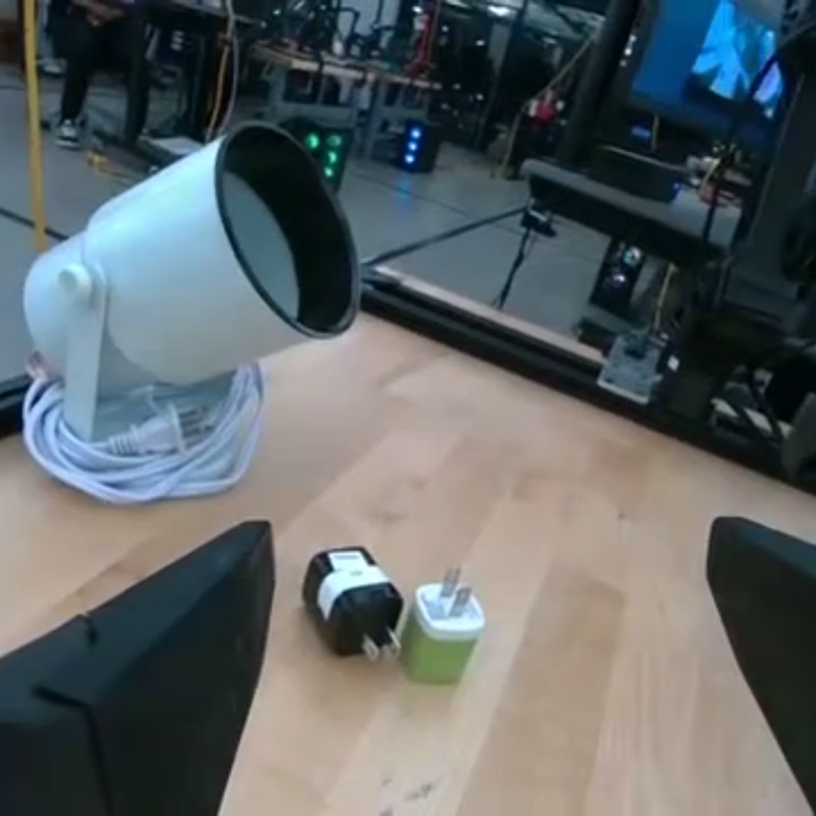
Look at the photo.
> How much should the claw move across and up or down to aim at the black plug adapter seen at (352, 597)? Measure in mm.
Correction is 41 mm to the left and 131 mm down.
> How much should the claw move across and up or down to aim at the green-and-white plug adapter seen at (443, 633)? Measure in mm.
Correction is 1 mm to the left and 144 mm down.
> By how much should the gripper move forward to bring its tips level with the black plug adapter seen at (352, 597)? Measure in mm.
182 mm in the pointing direction.
